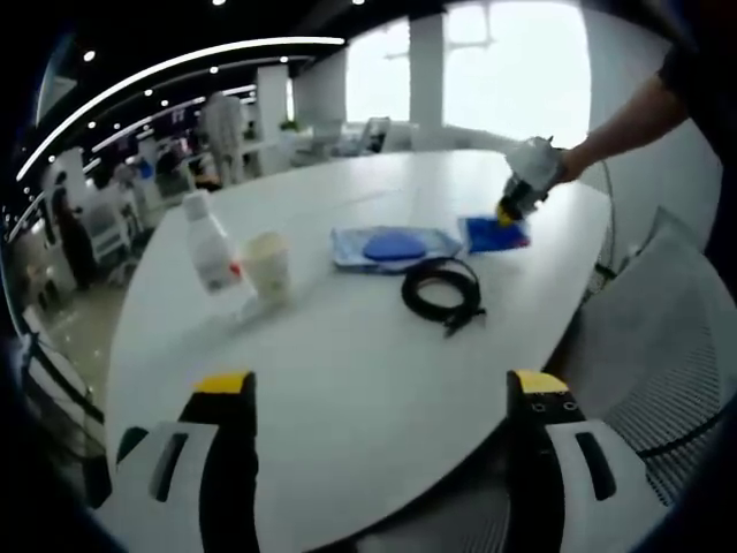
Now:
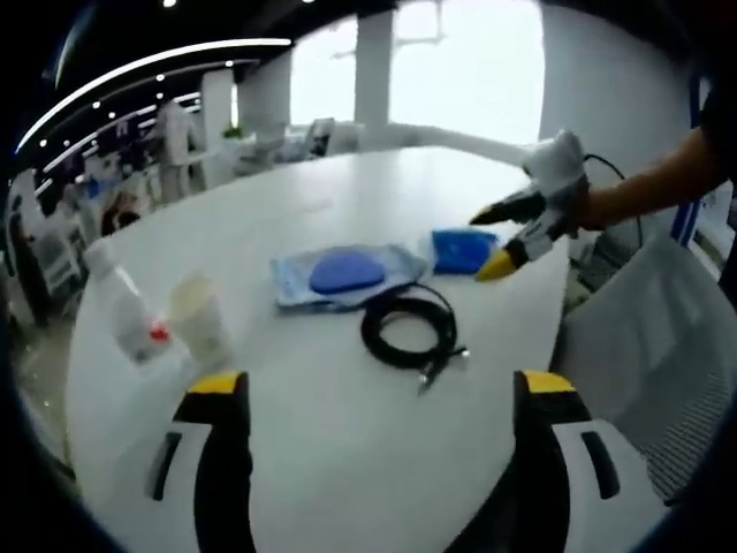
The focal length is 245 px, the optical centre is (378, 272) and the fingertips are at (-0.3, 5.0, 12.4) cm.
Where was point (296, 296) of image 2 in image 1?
[351, 259]
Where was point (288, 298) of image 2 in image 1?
[344, 260]
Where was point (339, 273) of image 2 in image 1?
[388, 246]
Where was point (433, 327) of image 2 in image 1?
[461, 291]
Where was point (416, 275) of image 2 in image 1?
[452, 253]
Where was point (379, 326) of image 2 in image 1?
[417, 287]
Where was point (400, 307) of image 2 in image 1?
[435, 275]
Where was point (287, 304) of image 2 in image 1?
[343, 264]
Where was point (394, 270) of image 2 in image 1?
[434, 247]
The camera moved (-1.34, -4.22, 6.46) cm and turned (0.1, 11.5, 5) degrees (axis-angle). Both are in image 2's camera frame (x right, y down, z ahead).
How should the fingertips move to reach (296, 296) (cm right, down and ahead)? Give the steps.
Match in image 1: (351, 259)
Lens distortion: small
With the camera's turn undone = (351, 259) rotated by (-0.1, -11.5, -5) degrees = (298, 264)
Disparity in y = 264 - 296 = -32 px
Pixels from centre = 264 - 272 = -8 px
Depth = (focal length * move down - pixels from centre * move ahead) / disparity = (245 * (-4.22) - (-8) * 6.46) / (-32) = (-1033.9 - (-51.68)) / (-32) = -982.22 / (-32) = 30.7 cm
Right of the camera: about -10.6 cm
Down from the camera: about 3.1 cm
From the fingertips = (right, down, depth) - fingertips = (-10.6, 3.1, 30.7) - (-0.3, 5.0, 12.4) = (-10.3, -1.9, 18.3) cm
Is that point where the fingertips would close? no
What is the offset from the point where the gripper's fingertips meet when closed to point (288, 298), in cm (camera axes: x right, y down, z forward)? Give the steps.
Match in image 1: (344, 260)
Lens distortion: small
With the camera's turn undone = (344, 260) rotated by (-0.1, -11.5, -5) degrees = (291, 265)
Disparity in y = 265 - 298 = -33 px
Pixels from centre = 265 - 272 = -7 px
Depth = (focal length * move down - pixels from centre * move ahead) / disparity = (245 * (-4.22) - (-7) * 6.46) / (-33) = (-1033.9 - (-45.22)) / (-33) = -988.68 / (-33) = 30.0 cm
Right of the camera: about -11.6 cm
Down from the camera: about 3.4 cm
From the fingertips = (right, down, depth) - fingertips = (-11.6, 3.4, 30.0) - (-0.3, 5.0, 12.4) = (-11.3, -1.6, 17.6) cm
Is that point where the fingertips would close? no
